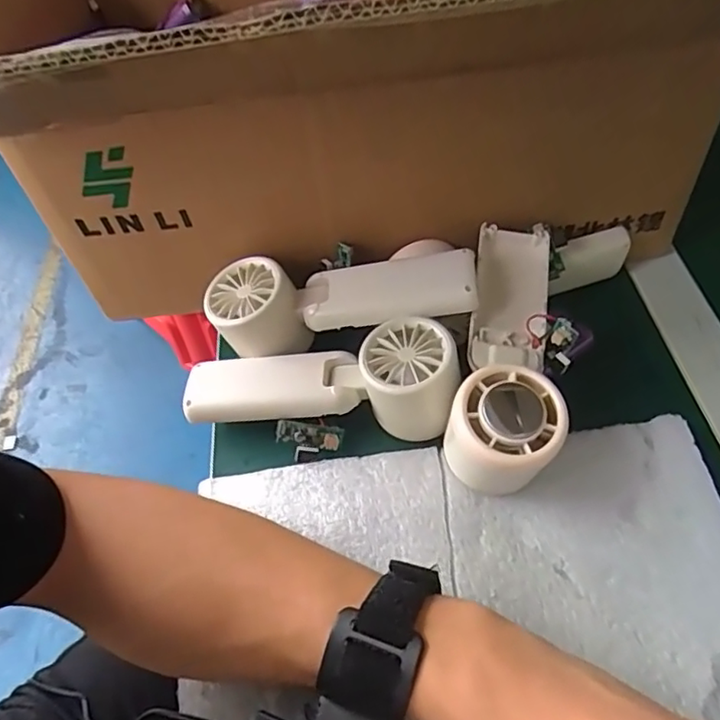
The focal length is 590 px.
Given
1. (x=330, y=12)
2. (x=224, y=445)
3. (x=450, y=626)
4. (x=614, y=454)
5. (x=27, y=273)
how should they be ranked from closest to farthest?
(x=330, y=12)
(x=450, y=626)
(x=614, y=454)
(x=224, y=445)
(x=27, y=273)

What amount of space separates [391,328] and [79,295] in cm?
130.8

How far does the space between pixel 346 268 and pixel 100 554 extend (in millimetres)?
210

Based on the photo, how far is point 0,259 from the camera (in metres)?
1.554

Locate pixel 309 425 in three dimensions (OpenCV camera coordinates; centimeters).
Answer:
(-3.0, 3.9, 34.9)

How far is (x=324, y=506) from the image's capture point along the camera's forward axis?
326 mm

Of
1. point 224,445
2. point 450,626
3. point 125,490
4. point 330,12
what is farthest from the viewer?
point 224,445

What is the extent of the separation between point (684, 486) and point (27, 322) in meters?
1.531

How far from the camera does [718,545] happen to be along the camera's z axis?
291 mm

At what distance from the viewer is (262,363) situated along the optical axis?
37.1 cm

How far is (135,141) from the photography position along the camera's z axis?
31.8cm

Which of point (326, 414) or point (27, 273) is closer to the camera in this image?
point (326, 414)

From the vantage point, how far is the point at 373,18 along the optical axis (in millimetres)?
203

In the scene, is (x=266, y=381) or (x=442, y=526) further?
(x=266, y=381)

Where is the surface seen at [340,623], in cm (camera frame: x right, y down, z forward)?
(-0.8, 10.2, 22.6)

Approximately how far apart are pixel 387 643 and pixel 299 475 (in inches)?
5.30

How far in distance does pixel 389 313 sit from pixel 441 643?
183 millimetres

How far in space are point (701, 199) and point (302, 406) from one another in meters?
1.396

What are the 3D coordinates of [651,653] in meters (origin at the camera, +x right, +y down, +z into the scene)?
(0.136, 0.137, 0.270)

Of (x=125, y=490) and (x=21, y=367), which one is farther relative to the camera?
(x=21, y=367)

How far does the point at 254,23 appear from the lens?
20.0cm

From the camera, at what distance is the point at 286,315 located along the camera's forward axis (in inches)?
14.25

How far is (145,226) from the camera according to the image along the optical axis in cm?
36.2
